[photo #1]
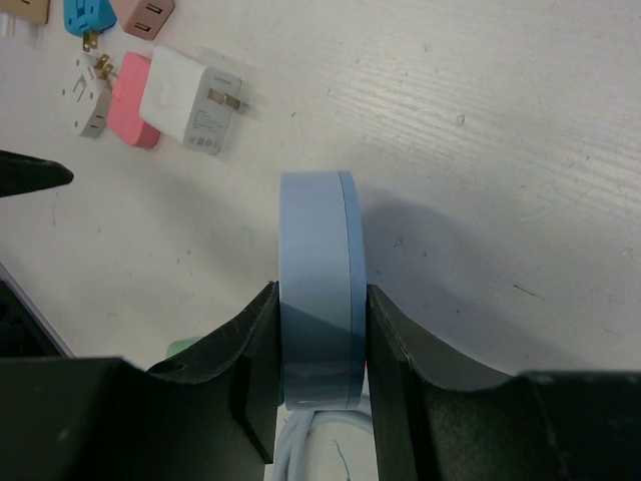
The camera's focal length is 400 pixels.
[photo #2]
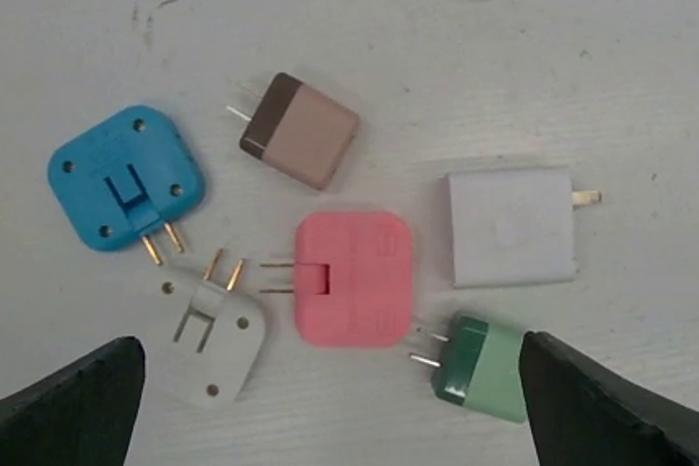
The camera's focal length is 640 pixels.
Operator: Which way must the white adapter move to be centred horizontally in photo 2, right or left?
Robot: left
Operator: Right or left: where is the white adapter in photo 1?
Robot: left
